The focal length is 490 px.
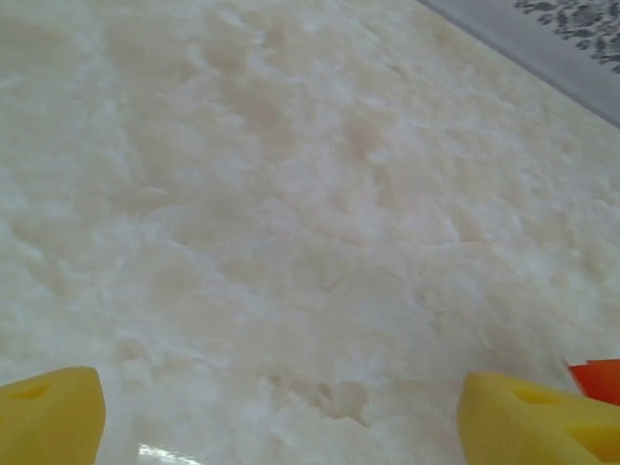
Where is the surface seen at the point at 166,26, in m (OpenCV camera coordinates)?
(-0.113, -0.162, 0.375)

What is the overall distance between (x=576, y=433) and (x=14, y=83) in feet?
1.157

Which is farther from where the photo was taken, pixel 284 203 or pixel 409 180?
pixel 409 180

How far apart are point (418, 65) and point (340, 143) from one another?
0.149m

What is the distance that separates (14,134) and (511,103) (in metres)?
0.488

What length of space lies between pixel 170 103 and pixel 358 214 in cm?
16.9

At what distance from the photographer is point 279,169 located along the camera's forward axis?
0.380 metres

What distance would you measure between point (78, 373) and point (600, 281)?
54.5cm

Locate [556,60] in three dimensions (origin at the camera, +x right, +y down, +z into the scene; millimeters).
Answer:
(300, -210, 607)

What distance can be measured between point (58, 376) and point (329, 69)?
1.314 feet

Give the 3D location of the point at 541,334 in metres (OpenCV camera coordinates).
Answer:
(0.205, 0.090, 0.451)

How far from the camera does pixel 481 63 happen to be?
21.71 inches

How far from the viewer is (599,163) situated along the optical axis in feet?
1.937

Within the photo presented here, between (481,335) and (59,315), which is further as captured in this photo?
(481,335)

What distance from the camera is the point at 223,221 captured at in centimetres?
34.4

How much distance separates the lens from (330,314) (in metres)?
0.360

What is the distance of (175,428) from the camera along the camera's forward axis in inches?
11.32

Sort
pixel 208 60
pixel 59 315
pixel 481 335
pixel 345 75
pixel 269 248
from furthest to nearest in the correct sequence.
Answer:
pixel 345 75 > pixel 481 335 > pixel 208 60 > pixel 269 248 > pixel 59 315

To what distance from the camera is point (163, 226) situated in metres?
0.323

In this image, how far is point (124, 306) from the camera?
0.295 meters

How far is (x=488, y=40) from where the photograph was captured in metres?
0.598

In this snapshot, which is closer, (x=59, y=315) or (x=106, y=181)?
(x=59, y=315)

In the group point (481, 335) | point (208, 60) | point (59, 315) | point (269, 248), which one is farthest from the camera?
point (481, 335)
